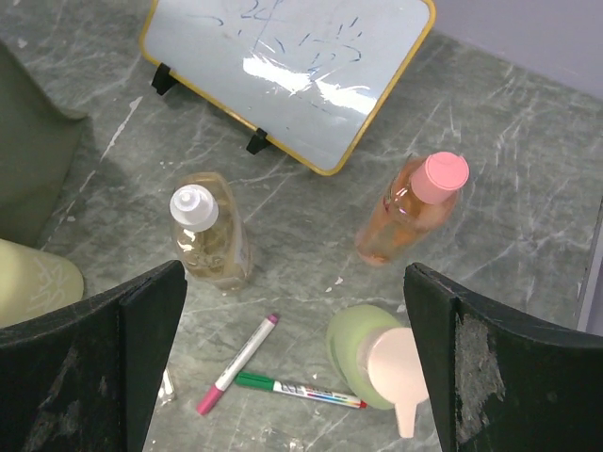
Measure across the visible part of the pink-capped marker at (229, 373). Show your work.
Real size ≈ 12.3 cm
Opposite edges: (200, 412), (275, 315)
Size in the image = √((275 − 200)² + (412 − 315)²) = 123 px
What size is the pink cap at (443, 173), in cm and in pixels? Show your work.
Real size ≈ 4.0 cm
Opposite edges: (419, 198), (461, 156)
Size in the image = √((461 − 419)² + (198 − 156)²) = 59 px
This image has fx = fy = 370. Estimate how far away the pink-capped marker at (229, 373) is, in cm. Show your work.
Distance = focal length × real size / size in the image = 370 × 12.3 / 123 = 37.0 cm
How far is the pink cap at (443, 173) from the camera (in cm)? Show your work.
Distance = focal length × real size / size in the image = 370 × 4.0 / 59 = 25.1 cm
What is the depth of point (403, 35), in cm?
38.1
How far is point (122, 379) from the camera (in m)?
0.095
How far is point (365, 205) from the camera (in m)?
0.454
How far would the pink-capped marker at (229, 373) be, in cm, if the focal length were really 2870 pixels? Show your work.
Distance = focal length × real size / size in the image = 2870 × 12.3 / 123 = 287.0 cm
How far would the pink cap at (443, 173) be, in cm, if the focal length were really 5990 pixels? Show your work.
Distance = focal length × real size / size in the image = 5990 × 4.0 / 59 = 406.1 cm
